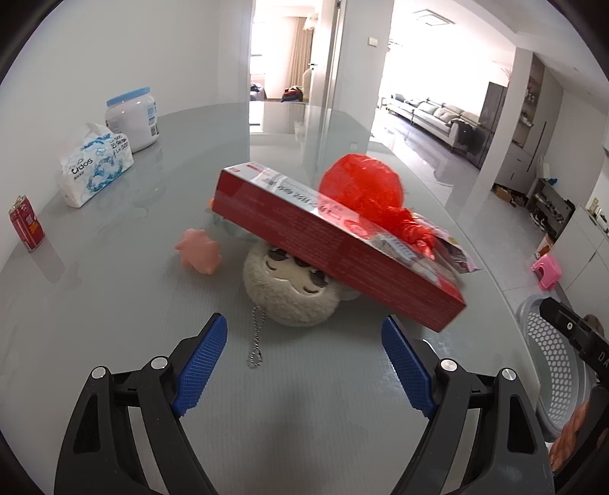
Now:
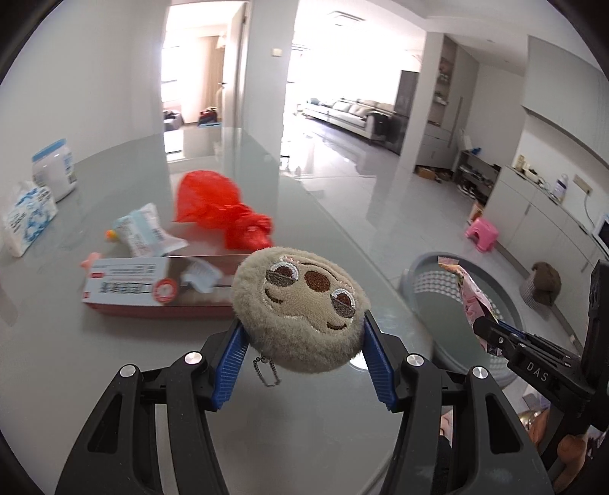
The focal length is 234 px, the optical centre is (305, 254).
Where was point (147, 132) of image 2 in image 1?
[232, 99]
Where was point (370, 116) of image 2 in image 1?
[455, 123]
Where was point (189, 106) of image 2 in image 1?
[273, 82]
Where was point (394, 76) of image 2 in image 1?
[482, 87]
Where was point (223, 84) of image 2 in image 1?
[312, 65]
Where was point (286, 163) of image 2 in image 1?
hidden
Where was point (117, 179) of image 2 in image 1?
[212, 139]
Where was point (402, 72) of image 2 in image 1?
[490, 84]
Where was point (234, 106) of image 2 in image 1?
[324, 89]
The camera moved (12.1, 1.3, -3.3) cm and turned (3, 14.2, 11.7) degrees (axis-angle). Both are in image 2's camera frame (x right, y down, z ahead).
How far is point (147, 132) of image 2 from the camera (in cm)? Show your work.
Match in image 1: (232, 99)
Lens distortion: too large to triangulate
Depth: about 158.2 cm
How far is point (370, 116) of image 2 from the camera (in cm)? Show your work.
Match in image 1: (455, 123)
Lens distortion: too large to triangulate
Depth: about 384.0 cm
